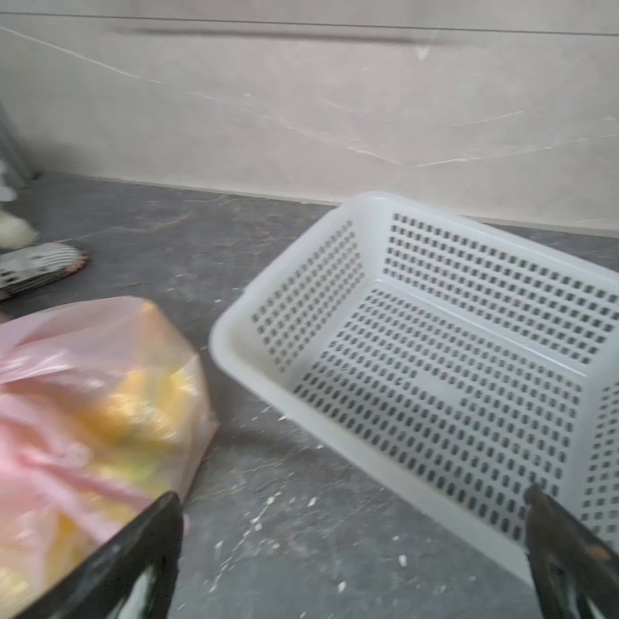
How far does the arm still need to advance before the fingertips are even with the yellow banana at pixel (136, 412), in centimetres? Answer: Around 13.6 centimetres
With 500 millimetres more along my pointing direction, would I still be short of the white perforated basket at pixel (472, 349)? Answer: No
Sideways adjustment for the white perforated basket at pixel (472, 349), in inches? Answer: Right 4.9 inches
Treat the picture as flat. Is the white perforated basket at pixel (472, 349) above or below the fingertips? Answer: Above
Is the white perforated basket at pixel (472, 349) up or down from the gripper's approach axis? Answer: Down
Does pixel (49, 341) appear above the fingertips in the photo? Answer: Yes
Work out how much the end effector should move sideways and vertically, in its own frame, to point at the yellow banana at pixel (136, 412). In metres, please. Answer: Left 0.169 metres, down 0.092 metres
